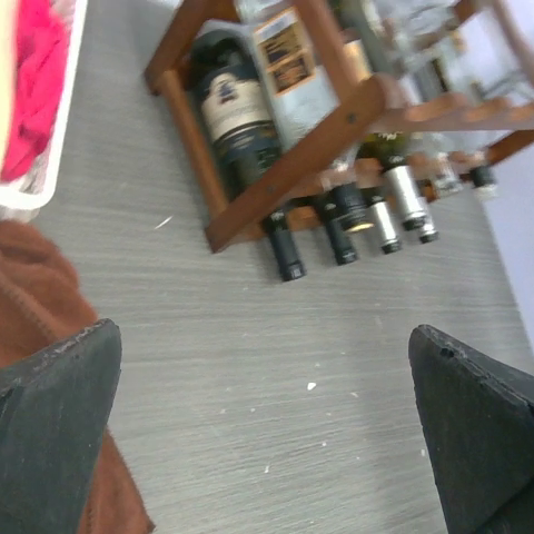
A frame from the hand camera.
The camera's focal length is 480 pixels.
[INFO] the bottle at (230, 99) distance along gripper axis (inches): 15.5
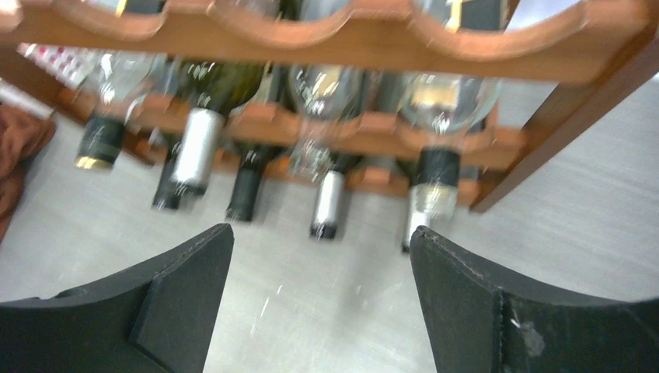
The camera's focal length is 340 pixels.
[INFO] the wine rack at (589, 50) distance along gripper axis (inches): 2.1
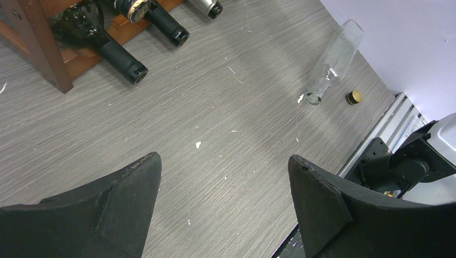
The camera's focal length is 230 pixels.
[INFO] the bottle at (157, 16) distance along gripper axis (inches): 10.3
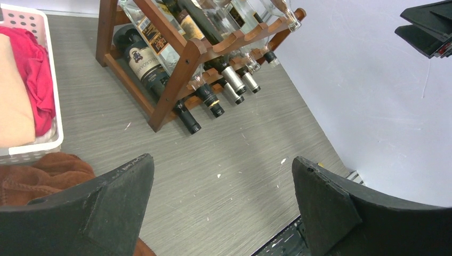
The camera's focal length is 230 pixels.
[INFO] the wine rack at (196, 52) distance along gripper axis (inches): 8.8
